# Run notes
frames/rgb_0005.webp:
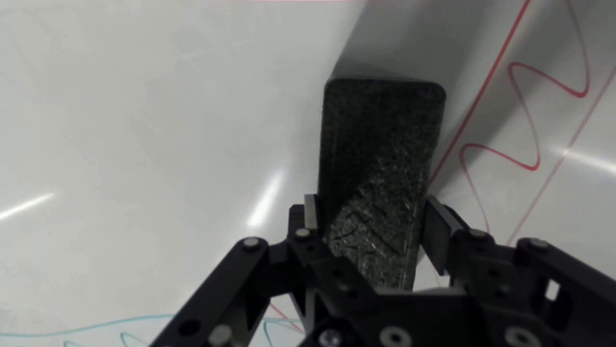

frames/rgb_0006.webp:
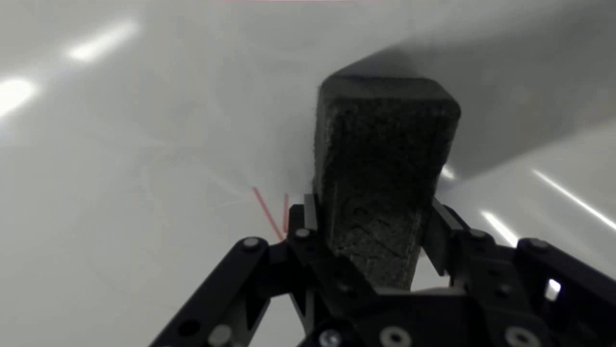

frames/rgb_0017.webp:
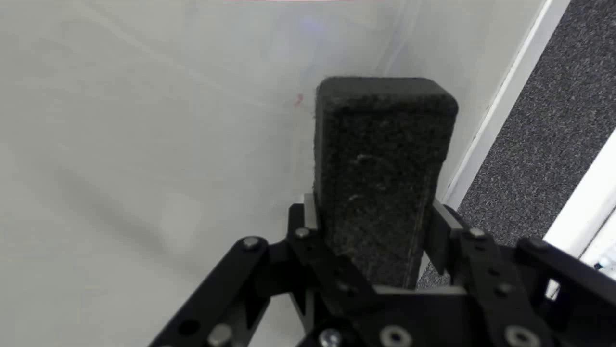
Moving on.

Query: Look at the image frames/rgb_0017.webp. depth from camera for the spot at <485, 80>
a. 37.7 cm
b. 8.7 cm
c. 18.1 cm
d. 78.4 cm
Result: c
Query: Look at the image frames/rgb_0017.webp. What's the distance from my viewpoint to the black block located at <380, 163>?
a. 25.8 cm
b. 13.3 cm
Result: b
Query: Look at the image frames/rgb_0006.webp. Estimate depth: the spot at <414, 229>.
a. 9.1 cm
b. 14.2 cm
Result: b
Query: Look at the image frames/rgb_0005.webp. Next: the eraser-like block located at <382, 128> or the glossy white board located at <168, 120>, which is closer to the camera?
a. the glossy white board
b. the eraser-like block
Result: b
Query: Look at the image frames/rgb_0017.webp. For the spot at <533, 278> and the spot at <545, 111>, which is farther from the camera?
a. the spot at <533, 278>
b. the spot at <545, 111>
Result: b
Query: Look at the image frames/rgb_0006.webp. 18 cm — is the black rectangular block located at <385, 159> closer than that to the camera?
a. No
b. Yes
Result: b
